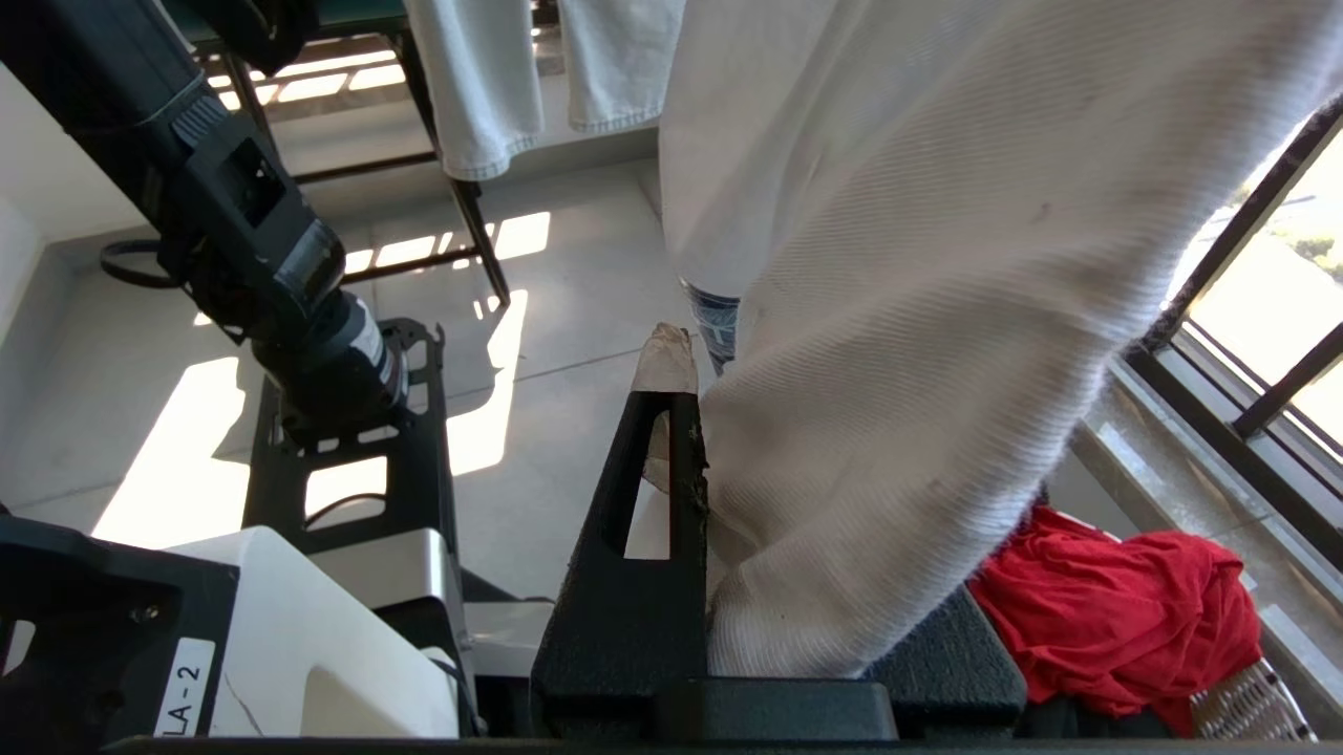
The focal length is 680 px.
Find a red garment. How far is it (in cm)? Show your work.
Position in the image: (1124, 603)
Edge pixels: (1093, 711), (1135, 535)
Span in the image = sqrt((1135 - 1093)^2 + (711 - 535)^2) = 181 px
Actual span ≈ 16.2 cm
Depth = focal length * actual span / span in the image = 680 * 16.2 / 181 = 60.9 cm
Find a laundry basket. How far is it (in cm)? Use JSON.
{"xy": [1249, 712], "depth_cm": 56.1}
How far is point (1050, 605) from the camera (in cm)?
57.0
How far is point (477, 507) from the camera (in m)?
0.988
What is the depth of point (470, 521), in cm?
97.1
